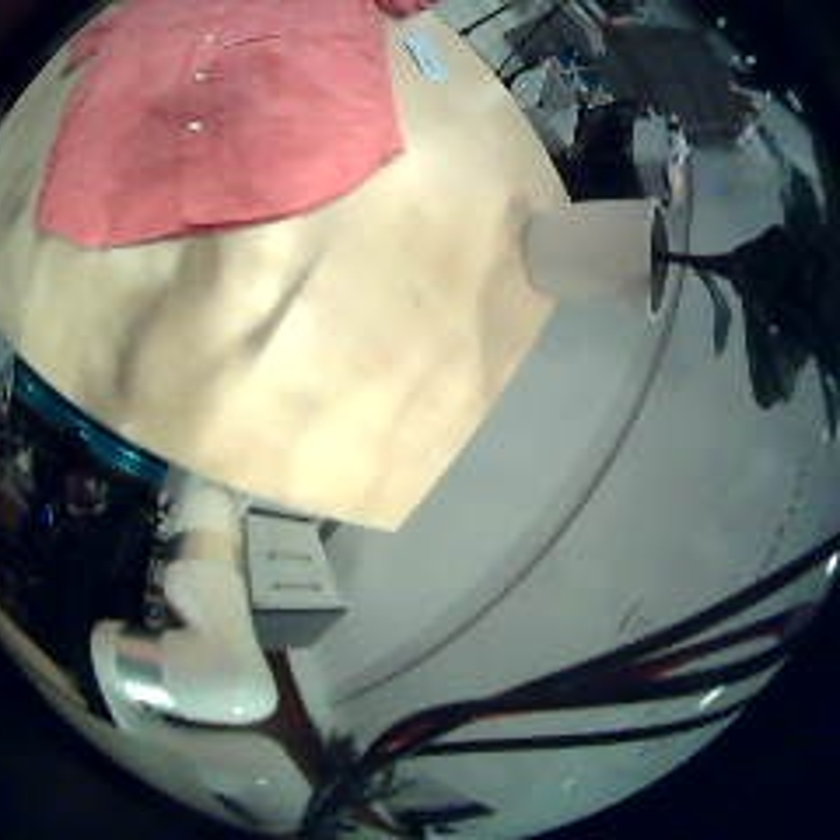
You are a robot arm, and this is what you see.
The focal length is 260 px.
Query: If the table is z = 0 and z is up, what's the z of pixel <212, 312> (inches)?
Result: Pixel <212, 312> is 0.0 inches above the table.
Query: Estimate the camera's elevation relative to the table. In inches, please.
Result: The camera is 12.1 inches above the table.
